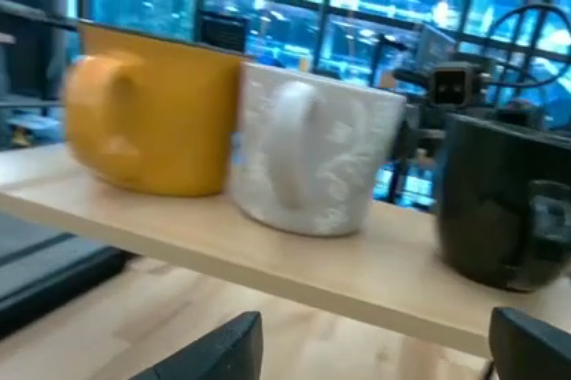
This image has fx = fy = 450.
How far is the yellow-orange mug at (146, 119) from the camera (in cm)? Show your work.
True size ~ 9.3 cm
Edges: (132, 191), (163, 39)
Apparent size = sqrt((163 - 132)**2 + (191 - 39)**2) = 155 px
Distance from the camera = focal length * true size / apparent size = 450 * 9.3 / 155 = 27.0 cm
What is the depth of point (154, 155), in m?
0.271
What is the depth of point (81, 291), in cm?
42.2
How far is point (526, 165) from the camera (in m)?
0.228
